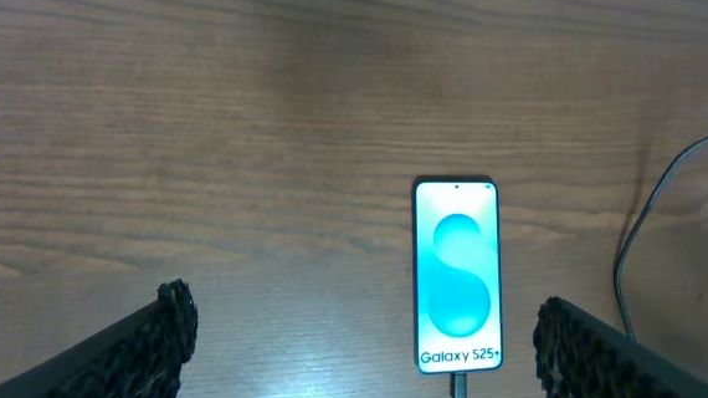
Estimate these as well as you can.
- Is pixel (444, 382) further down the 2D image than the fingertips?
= yes
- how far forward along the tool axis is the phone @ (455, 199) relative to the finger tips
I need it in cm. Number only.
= 23.0
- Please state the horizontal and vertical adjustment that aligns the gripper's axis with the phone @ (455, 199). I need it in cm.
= 7.6 to the right, 9.4 down
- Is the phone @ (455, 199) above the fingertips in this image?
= yes
